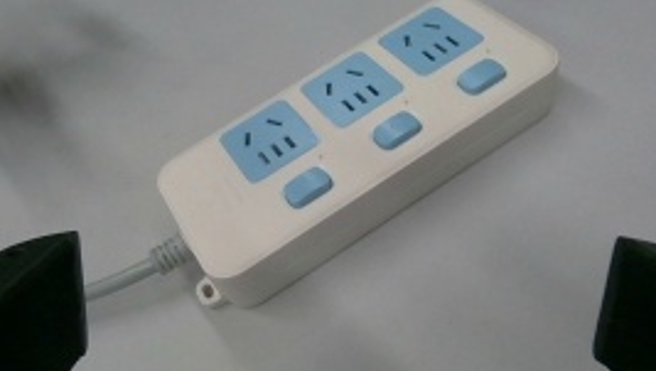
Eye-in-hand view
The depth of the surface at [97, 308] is nine inches.
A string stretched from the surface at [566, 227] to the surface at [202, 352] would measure six inches.
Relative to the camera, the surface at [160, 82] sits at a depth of thirteen inches.
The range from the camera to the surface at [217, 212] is eight inches.
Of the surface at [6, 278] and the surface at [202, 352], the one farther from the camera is the surface at [202, 352].
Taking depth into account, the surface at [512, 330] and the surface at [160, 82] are ten inches apart.
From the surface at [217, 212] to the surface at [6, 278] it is five inches.
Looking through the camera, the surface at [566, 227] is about eight inches away.
